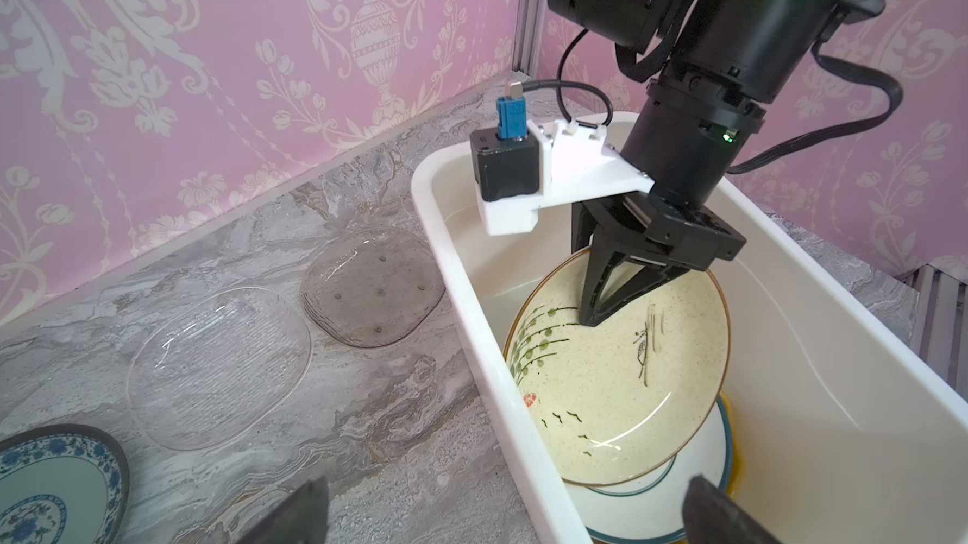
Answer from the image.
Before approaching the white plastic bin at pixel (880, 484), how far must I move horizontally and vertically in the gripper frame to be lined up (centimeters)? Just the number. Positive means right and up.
22.6, -10.9
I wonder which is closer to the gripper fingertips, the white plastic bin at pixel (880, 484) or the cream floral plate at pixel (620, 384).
cream floral plate
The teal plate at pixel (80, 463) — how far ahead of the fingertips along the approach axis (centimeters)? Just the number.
14.3
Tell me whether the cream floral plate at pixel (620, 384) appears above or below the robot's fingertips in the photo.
above
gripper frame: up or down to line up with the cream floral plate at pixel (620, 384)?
down
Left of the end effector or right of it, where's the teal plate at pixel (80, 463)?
left
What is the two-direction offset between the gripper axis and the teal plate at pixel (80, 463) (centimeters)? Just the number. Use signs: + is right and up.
-34.7, -16.5
